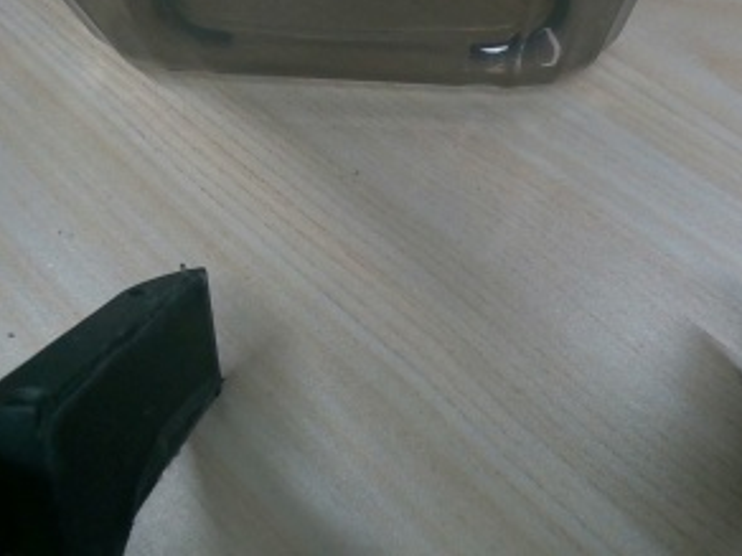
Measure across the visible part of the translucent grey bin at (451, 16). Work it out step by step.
Actual span ≈ 13.7 cm
Opposite edges: (85, 16), (626, 16)
Span in pixels = 626 - 85 = 541 px
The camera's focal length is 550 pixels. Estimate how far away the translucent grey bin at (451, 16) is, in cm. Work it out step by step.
Depth = focal length · actual span / span in pixels = 550 · 13.7 / 541 = 13.9 cm
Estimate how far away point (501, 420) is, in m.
0.10
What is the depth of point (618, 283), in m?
0.11
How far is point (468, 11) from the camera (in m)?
0.14
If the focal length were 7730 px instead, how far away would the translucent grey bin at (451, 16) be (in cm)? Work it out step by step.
Depth = focal length · actual span / span in pixels = 7730 · 13.7 / 541 = 195.8 cm
